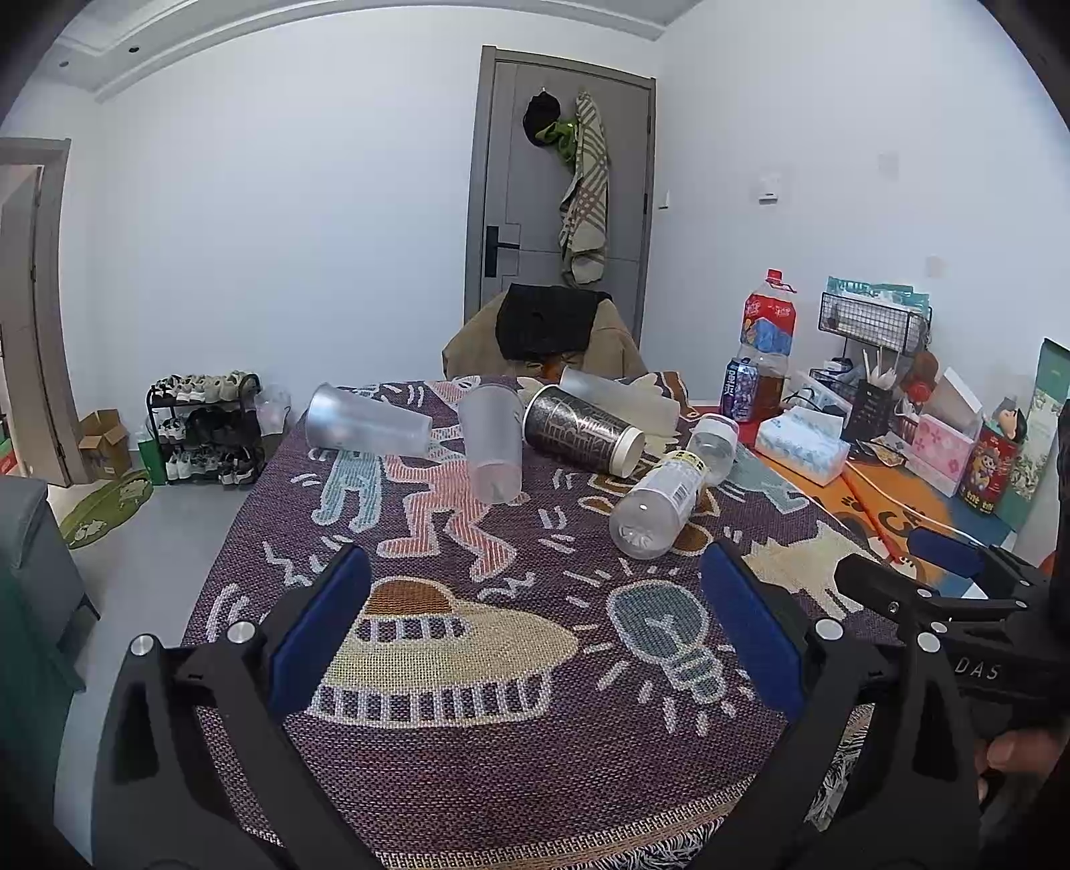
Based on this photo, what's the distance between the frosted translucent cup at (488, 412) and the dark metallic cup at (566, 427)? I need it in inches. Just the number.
3.8
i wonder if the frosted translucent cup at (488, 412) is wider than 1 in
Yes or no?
Yes.
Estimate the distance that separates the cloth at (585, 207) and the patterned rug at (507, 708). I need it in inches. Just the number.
72.5
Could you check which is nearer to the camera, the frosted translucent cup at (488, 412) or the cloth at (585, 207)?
frosted translucent cup
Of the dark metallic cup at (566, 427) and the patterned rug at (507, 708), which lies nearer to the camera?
patterned rug
